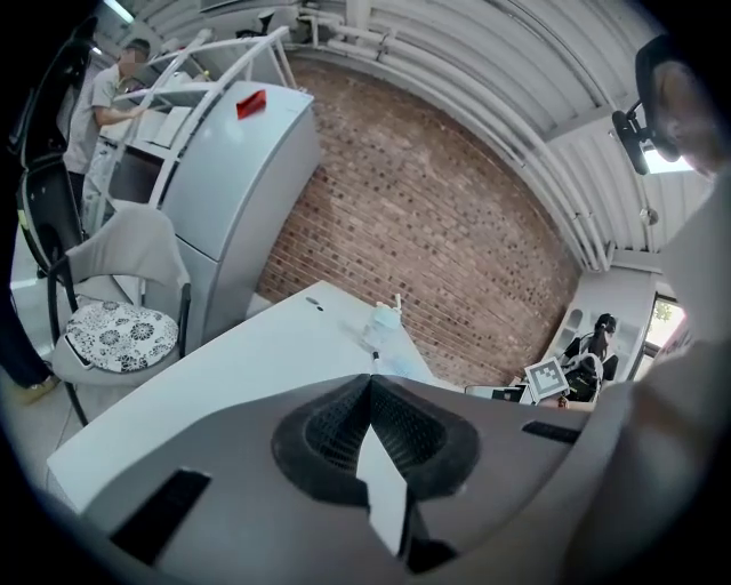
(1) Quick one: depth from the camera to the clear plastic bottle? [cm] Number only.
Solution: 51.7
